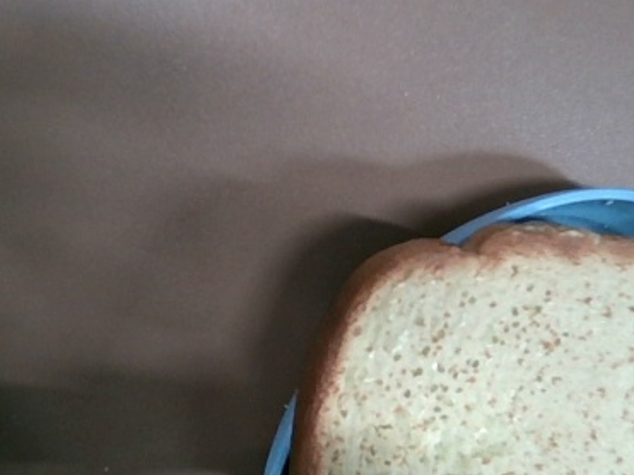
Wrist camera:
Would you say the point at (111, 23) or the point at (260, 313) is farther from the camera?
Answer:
the point at (260, 313)
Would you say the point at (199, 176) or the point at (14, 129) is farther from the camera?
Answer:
the point at (199, 176)
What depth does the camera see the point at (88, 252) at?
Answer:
6.3 inches
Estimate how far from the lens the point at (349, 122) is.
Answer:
7.1 inches
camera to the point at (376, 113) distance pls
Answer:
7.2 inches
